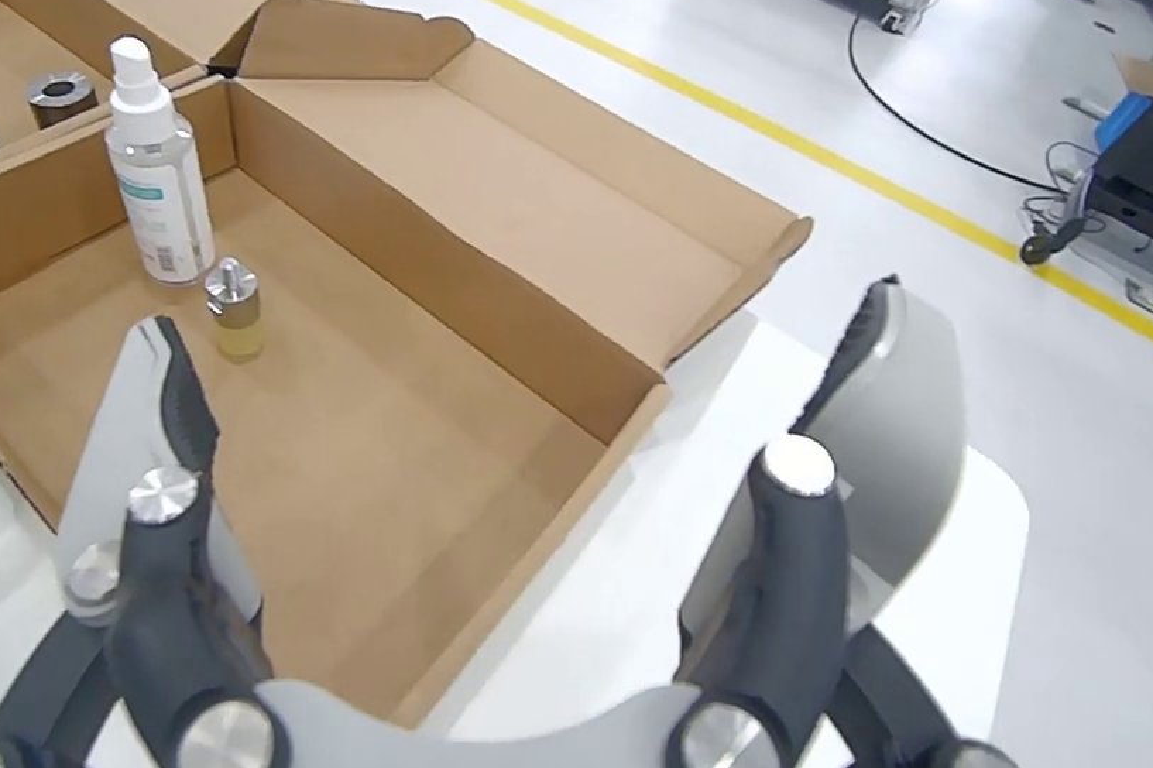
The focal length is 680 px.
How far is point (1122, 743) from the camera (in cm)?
88.3
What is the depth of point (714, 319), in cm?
34.8
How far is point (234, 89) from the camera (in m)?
0.42
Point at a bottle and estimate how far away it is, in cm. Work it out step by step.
Position in the image: (154, 165)
Edge pixels: (114, 172), (196, 150)
Apparent size = sqrt((196 - 114)^2 + (172 - 150)^2) = 85 px
Physical size ≈ 4.0 cm
Distance = focal length * physical size / apparent size = 680 * 4.0 / 85 = 32.0 cm
